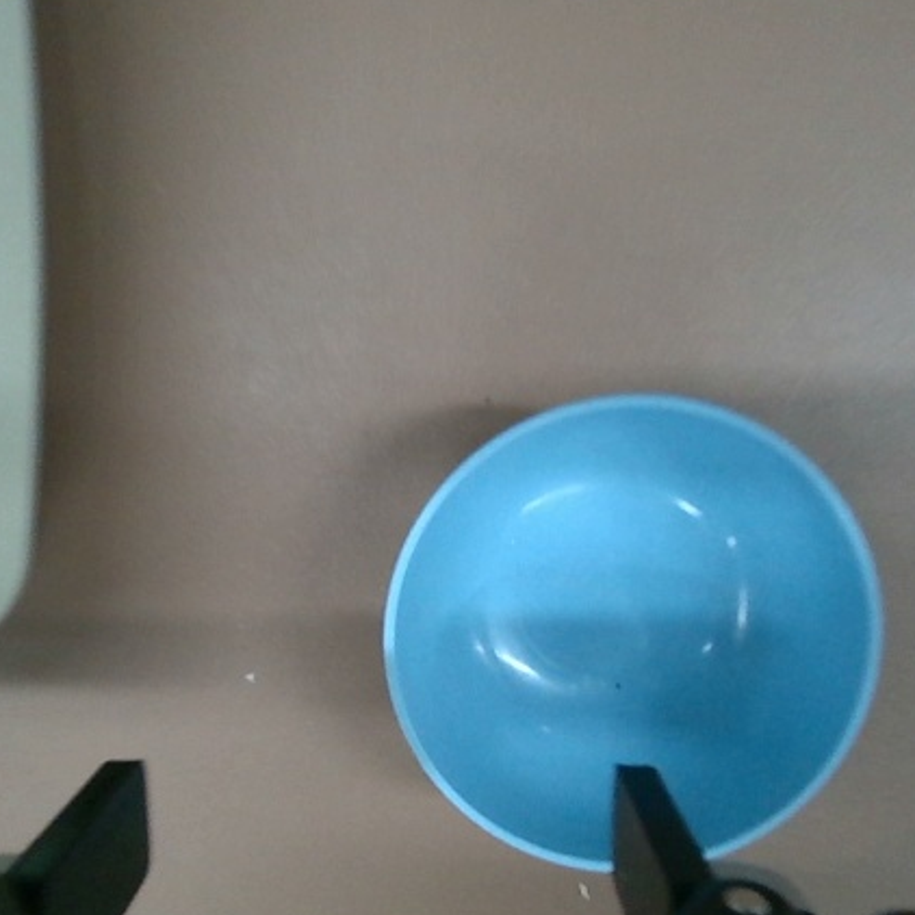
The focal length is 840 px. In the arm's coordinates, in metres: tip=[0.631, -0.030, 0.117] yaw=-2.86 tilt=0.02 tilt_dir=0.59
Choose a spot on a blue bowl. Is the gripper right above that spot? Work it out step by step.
Blue bowl: pixel (634, 584)
Where the gripper would land: (398, 710)
Gap right in the picture ≈ 0.073 m
Gap up in the picture ≈ 0.025 m
Picture right, in the arm's axes = (cos(yaw), sin(yaw)) = (cos(-2.86), sin(-2.86)) = (-0.961, -0.278)
Picture up, in the arm's axes = (-sin(yaw), cos(yaw)) = (0.278, -0.961)
Move = gap right * picture right + gap up * picture up = 0.073 * (-0.961, -0.278) + 0.025 * (0.278, -0.961) = (-0.063, -0.044) m
New position = tip + move = (0.631, -0.030) + (-0.063, -0.044) = (0.568, -0.074) m
Length of the move = sqrt((-0.063)^2 + (-0.044)^2) = 0.077 m
Lined up (within 0.02 m)? 0.077 >= 0.02, so no
